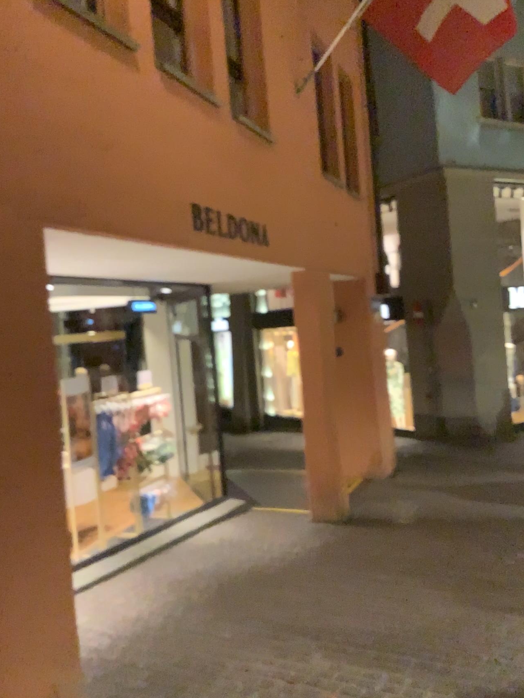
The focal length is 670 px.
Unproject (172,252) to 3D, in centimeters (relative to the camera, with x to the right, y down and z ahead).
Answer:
(-54, -58, 395)

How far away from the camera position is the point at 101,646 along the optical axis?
149 inches

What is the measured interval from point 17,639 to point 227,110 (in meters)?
3.54

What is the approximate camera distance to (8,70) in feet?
8.35

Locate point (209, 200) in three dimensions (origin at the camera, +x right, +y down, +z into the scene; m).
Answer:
(-0.33, -0.94, 4.15)

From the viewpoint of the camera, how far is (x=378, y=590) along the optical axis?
15.3ft

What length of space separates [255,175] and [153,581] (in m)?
3.04

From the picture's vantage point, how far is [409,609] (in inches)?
170

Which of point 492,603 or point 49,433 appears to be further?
point 492,603

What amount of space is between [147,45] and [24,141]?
1363 mm

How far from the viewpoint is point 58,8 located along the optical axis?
2854 mm

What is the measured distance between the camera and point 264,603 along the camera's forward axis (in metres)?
4.44

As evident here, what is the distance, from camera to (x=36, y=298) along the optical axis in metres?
2.61

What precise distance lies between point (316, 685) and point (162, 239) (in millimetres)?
2423

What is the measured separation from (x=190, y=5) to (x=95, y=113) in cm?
186

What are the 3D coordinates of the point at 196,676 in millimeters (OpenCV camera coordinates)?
(-331, 1659, 3434)

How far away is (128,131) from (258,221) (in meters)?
1.61

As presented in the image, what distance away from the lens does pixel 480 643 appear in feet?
12.5

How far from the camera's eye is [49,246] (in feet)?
9.26
